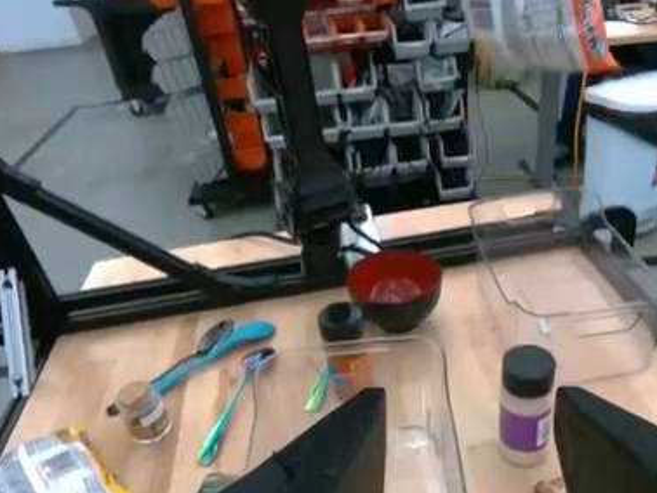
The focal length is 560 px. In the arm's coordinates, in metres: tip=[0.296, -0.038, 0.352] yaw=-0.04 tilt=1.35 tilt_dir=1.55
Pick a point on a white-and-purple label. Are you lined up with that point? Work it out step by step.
White-and-purple label: pixel (525, 429)
Spot straight below the gripper: below the image
Gap right in the image ≈ 0.060 m
Gap up in the image ≈ 0.269 m
Image right, in the arm's axes = (cos(yaw), sin(yaw)) = (cos(-0.04), sin(-0.04)) = (0.999, -0.040)
Image up, in the arm's axes = (-sin(yaw), cos(yaw)) = (0.040, 0.999)
Move = gap right × image right + gap up × image up = 0.060 × (0.999, -0.040) + 0.269 × (0.040, 0.999) = (0.071, 0.266) m
Target = tip + move = (0.296, -0.038) + (0.071, 0.266) = (0.367, 0.228) m
Length of the move = √(0.071² + 0.266²) = 0.275 m
Lined up (within 0.02 m)? 0.275 ≥ 0.02, so no
